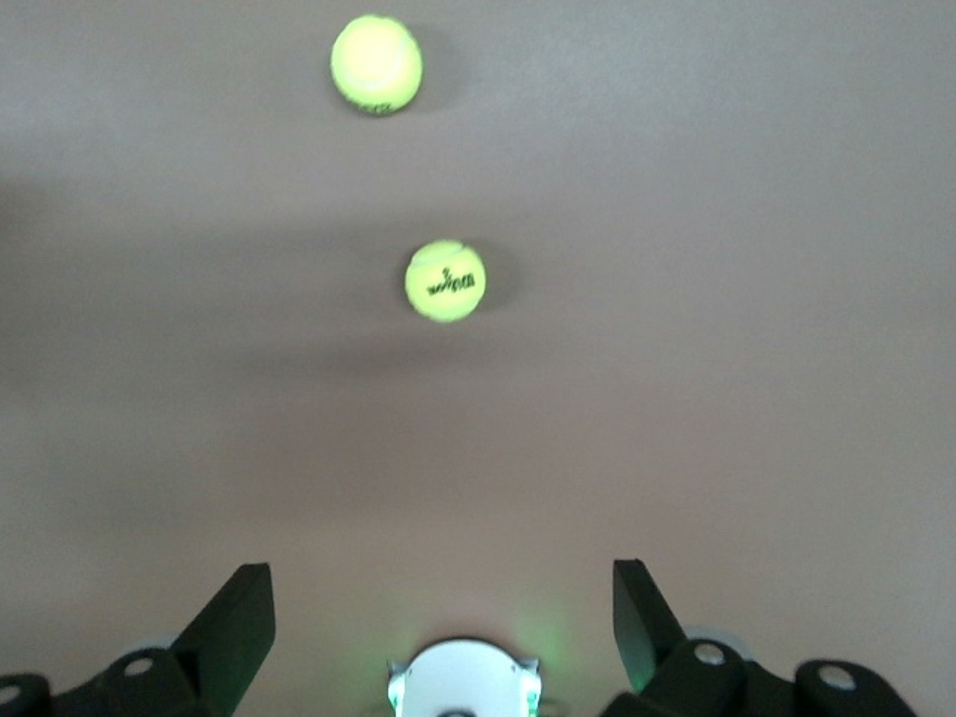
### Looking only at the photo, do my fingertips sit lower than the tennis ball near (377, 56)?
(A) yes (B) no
(A)

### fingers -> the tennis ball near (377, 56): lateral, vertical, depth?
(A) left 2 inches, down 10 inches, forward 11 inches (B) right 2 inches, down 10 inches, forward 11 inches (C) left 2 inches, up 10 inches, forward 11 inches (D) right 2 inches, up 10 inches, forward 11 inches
(C)

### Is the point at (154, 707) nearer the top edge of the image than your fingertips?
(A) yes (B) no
(B)

